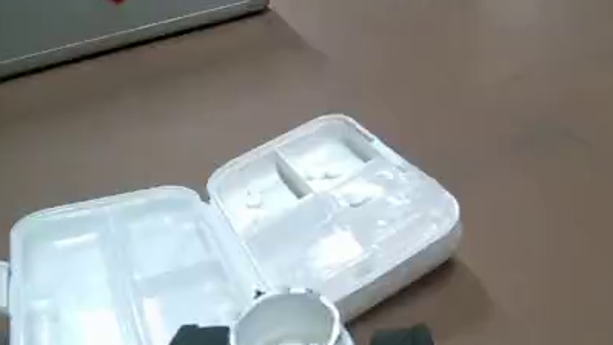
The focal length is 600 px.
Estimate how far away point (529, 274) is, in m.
0.22
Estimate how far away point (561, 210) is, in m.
0.24
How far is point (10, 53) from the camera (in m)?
0.46
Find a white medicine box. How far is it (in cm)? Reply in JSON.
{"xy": [322, 211], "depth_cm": 23.0}
